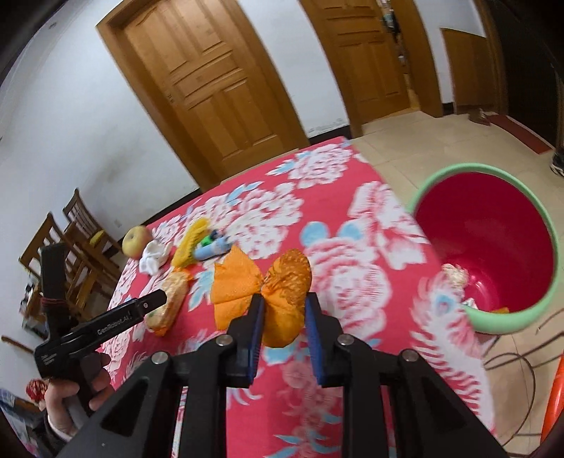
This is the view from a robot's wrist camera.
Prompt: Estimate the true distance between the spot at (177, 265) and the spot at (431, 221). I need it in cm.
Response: That's roughly 39.2 cm.

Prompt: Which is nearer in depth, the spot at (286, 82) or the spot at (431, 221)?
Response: The spot at (431, 221) is the nearer one.

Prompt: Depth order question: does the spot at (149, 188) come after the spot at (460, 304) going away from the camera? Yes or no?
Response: yes

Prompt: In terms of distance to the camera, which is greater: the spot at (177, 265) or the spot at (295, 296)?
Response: That's the spot at (177, 265).

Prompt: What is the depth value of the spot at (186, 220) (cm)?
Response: It's roughly 41.3 cm from the lens.

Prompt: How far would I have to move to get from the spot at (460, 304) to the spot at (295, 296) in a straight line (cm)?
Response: Straight line: 13.6 cm.

